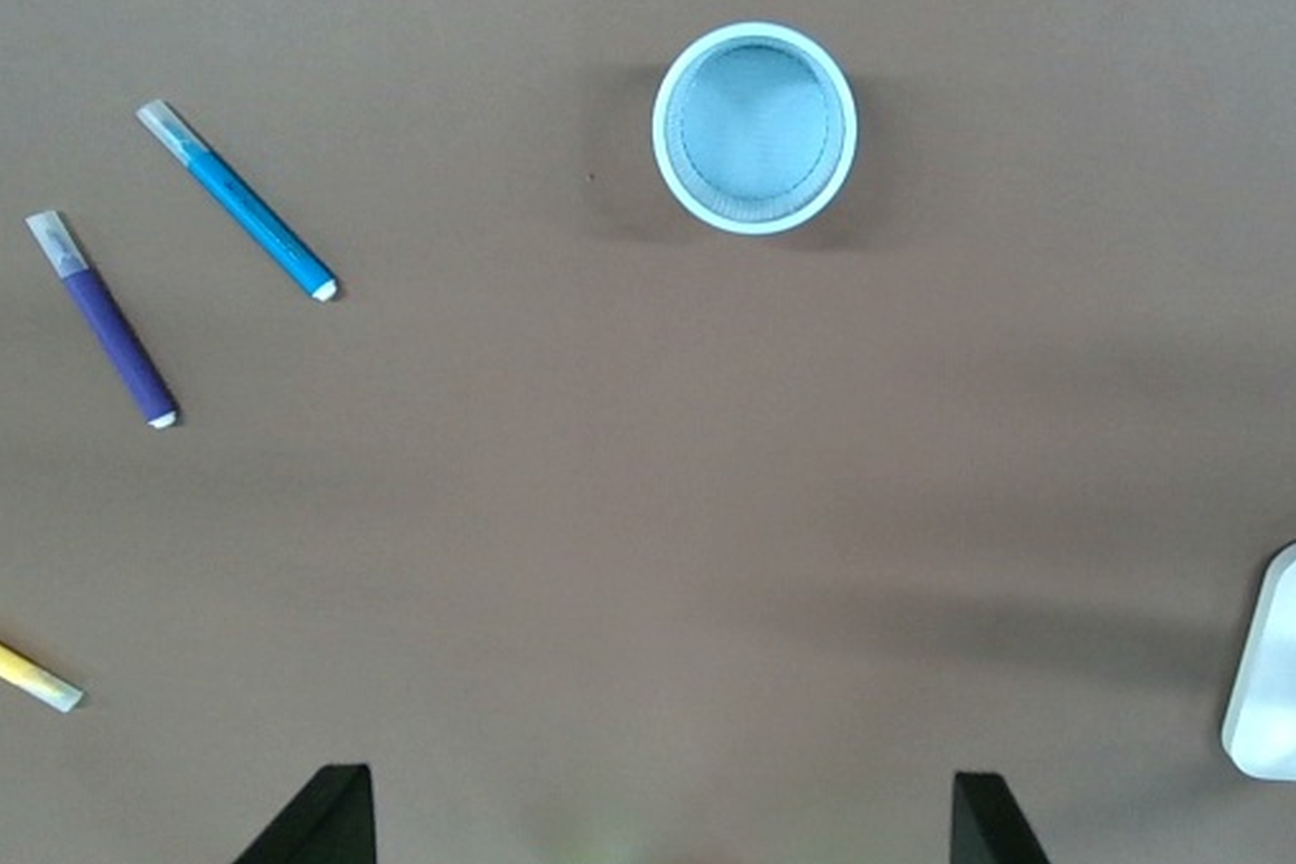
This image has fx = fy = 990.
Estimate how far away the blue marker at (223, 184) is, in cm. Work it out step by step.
Actual span: about 13.8 cm
Opposite edges: (145, 107), (334, 295)
Apparent span = sqrt((334 - 145)^2 + (295 - 107)^2) = 267 px
Depth = focal length * actual span / apparent span = 990 * 13.8 / 267 = 51.2 cm
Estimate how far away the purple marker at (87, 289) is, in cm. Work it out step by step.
Actual span: about 13.2 cm
Opposite edges: (42, 215), (169, 423)
Apparent span = sqrt((169 - 42)^2 + (423 - 215)^2) = 244 px
Depth = focal length * actual span / apparent span = 990 * 13.2 / 244 = 53.6 cm
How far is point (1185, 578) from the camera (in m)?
0.609
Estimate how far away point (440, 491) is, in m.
0.602
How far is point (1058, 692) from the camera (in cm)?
63.9
